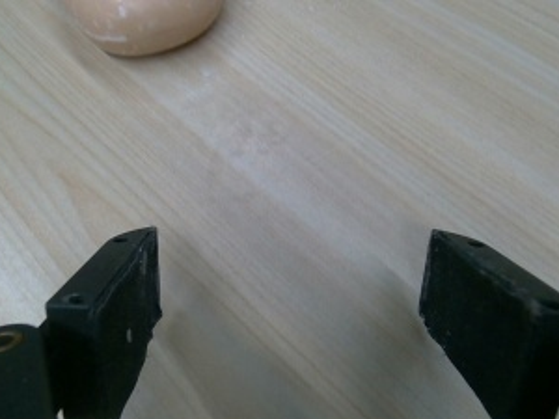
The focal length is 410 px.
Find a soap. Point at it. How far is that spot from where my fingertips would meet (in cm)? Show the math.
Where the fingertips would meet: at (282, 246), depth ≈ 11.2 cm
Soap: at (131, 27), depth ≈ 12.5 cm
Forward = object depth − fingertip depth = 12.5 − 11.2 = 1.3 cm
Right of the fingertips ≈ -4.6 cm
Down from the fingertips ≈ -6.8 cm
Total distance = √(forward² + right² + down²) = √(1.3² + (-4.6)² + (-6.8)²) = 8.3 cm
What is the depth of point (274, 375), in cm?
10.7
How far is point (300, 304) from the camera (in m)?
0.113
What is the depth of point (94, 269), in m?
0.073
